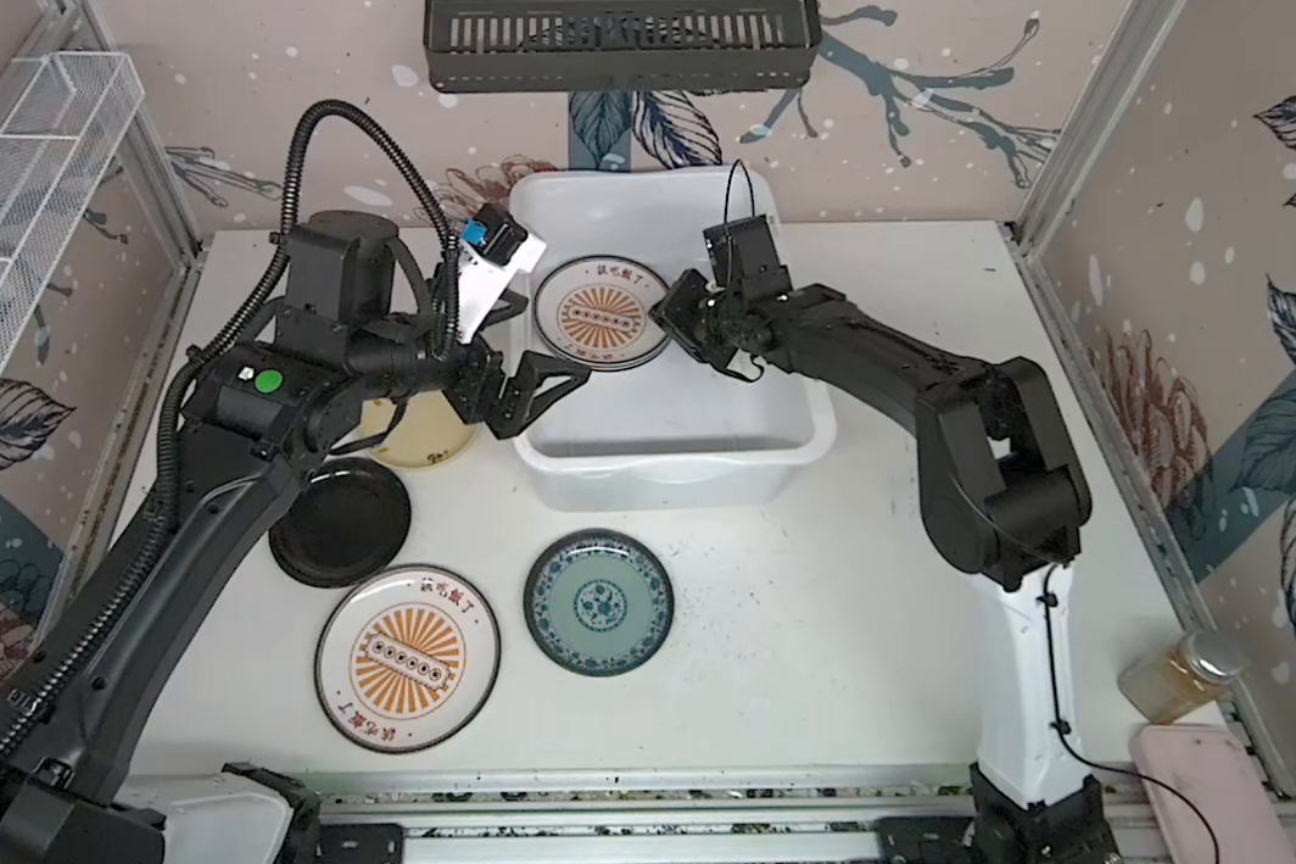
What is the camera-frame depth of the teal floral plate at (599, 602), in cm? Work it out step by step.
Opposite edges: (599, 528), (599, 676)
Physical size ≈ 14.7 cm
Size in the image = 676 − 528 = 148 px
Focal length ≈ 890 px
Distance from the camera = focal length × physical size ÷ size in the image = 890 × 14.7 ÷ 148 = 88.4 cm
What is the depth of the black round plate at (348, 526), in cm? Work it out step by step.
Opposite edges: (307, 583), (389, 468)
Physical size ≈ 14.1 cm
Size in the image = √((389 − 307)² + (583 − 468)²) = 141 px
Distance from the camera = focal length × physical size ÷ size in the image = 890 × 14.1 ÷ 141 = 89.0 cm
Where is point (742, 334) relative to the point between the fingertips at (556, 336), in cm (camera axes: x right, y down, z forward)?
17.0, 0.1, 10.5
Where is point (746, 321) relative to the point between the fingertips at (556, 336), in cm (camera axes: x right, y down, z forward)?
17.2, -1.2, 10.1
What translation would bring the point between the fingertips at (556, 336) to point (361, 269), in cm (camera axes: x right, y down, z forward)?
-12.0, -4.6, -15.4
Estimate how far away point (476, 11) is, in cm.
95.9
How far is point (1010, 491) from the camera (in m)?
0.600
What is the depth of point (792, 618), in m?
0.891
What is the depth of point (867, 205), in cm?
125.2
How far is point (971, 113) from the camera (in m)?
1.135
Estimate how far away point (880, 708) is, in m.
0.841
